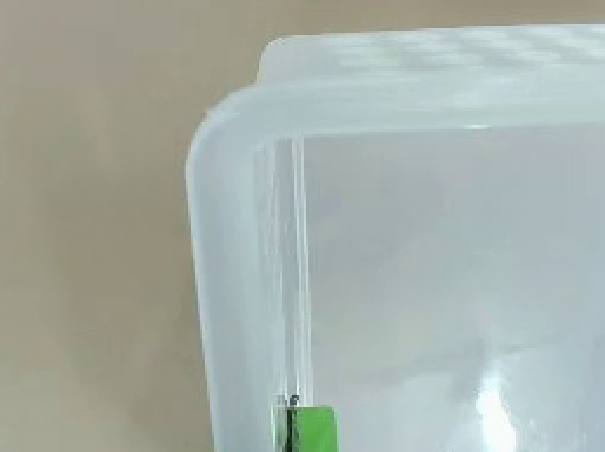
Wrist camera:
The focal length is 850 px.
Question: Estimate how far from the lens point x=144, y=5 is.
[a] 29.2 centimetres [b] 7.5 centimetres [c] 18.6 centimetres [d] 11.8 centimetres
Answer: c

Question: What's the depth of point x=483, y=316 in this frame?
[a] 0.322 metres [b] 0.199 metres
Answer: b

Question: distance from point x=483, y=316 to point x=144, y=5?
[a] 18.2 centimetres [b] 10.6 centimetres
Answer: b

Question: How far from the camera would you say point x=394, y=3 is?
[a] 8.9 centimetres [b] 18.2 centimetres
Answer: b

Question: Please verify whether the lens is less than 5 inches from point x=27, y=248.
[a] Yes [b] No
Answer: b

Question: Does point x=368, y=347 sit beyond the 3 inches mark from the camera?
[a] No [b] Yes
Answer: b

